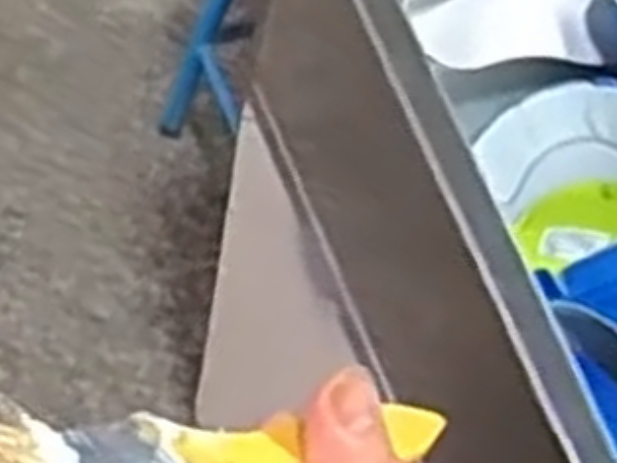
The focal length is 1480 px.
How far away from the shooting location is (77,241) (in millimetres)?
1648

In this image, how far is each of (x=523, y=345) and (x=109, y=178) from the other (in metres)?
1.099

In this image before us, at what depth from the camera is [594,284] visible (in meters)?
0.750

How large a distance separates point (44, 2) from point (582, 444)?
1252mm

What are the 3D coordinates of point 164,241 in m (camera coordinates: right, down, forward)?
(-0.162, 0.011, 1.660)

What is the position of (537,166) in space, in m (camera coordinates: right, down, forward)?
(0.131, -0.037, 0.869)

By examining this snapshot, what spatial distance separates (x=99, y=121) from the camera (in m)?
1.750

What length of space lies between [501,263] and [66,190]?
1.091 m

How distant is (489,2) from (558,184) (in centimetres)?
11.1

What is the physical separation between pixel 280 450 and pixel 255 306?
628 mm

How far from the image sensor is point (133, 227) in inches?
65.46

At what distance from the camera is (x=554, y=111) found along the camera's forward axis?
0.879 m

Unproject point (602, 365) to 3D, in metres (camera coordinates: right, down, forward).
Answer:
(0.138, 0.064, 0.716)

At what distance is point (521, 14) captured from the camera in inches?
33.78

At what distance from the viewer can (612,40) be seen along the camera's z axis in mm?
883

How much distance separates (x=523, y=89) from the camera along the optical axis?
2.912ft

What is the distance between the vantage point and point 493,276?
637 millimetres

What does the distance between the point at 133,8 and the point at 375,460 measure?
1.421 m
